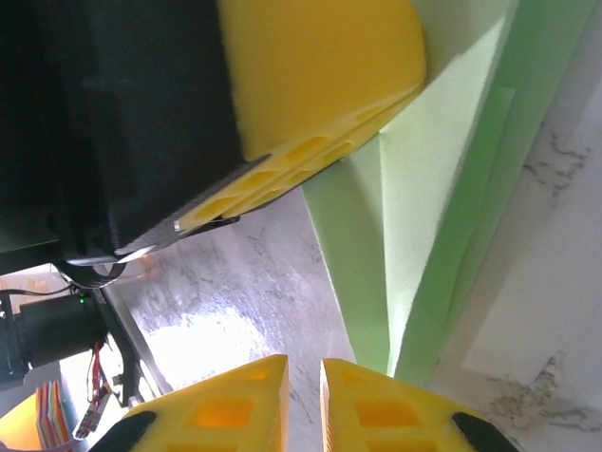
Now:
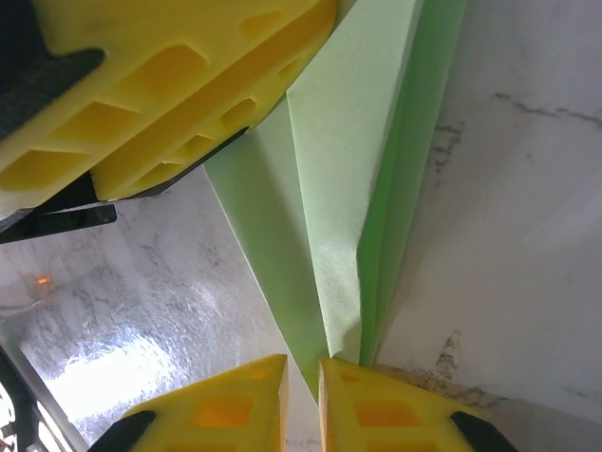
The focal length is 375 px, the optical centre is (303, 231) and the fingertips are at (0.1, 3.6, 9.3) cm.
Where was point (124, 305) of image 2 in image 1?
[227, 287]
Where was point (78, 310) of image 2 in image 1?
[184, 287]
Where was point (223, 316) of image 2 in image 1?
[319, 308]
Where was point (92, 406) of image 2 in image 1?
[187, 371]
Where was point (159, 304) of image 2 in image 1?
[259, 290]
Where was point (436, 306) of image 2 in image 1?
[540, 324]
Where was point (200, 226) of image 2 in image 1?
[307, 224]
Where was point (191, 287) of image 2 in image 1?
[291, 278]
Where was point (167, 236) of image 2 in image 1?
[273, 230]
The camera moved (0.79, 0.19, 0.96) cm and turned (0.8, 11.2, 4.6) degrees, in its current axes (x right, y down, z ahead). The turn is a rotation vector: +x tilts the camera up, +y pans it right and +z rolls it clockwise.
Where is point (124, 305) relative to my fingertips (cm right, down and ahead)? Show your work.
Same point in image 1: (227, 287)
Lens distortion: small
With the camera's turn undone = (227, 287) rotated by (-0.8, -11.2, -4.6) degrees = (152, 305)
Parallax in x = 152 − 124 = 28 px
Pixels from centre = 152 − 303 = -151 px
Depth = (focal length × move right − pixels from centre × move ahead) / parallax = (375 × 0.79 − (-151) × 0.96) / 28 = (296.25 − (-144.96)) / 28 = 441.21 / 28 = 15.8 cm
Right of the camera = (x − centre x) × depth / focal length = (124 − 303) × 15.8 / 375 = -7.5 cm
Down from the camera = (y − centre y) × depth / focal length = (305 − 231) × 15.8 / 375 = 3.1 cm
Offset = (right, down, depth) − fingertips = (-7.5, 3.1, 15.8) − (0.1, 3.6, 9.3) = (-7.6, -0.5, 6.5) cm
Between the fingers? no
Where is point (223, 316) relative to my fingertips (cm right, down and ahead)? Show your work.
Same point in image 1: (319, 308)
Lens distortion: small
With the camera's turn undone = (319, 308) rotated by (-0.8, -11.2, -4.6) degrees = (252, 316)
Parallax in x = 252 − 223 = 29 px
Pixels from centre = 252 − 303 = -51 px
Depth = (focal length × move right − pixels from centre × move ahead) / parallax = (375 × 0.79 − (-51) × 0.96) / 29 = (296.25 − (-48.96)) / 29 = 345.21 / 29 = 11.9 cm
Right of the camera = (x − centre x) × depth / focal length = (223 − 303) × 11.9 / 375 = -2.5 cm
Down from the camera = (y − centre y) × depth / focal length = (316 − 231) × 11.9 / 375 = 2.7 cm
Offset = (right, down, depth) − fingertips = (-2.5, 2.7, 11.9) − (0.1, 3.6, 9.3) = (-2.6, -0.9, 2.6) cm
Between the fingers? no
